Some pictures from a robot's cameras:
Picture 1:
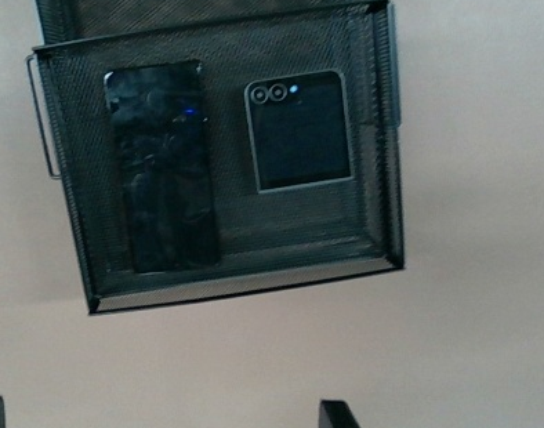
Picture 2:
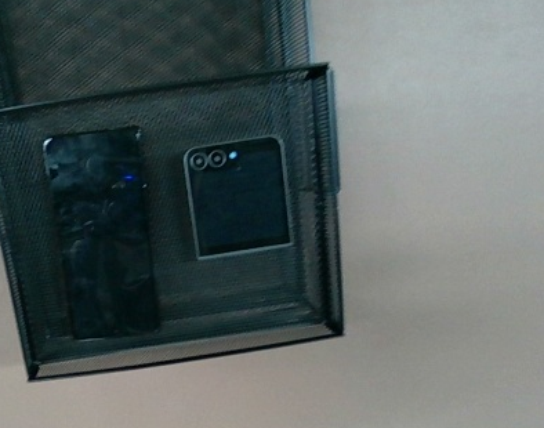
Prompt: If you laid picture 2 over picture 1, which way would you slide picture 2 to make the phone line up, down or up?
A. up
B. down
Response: A

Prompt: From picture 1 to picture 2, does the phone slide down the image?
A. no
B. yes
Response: B

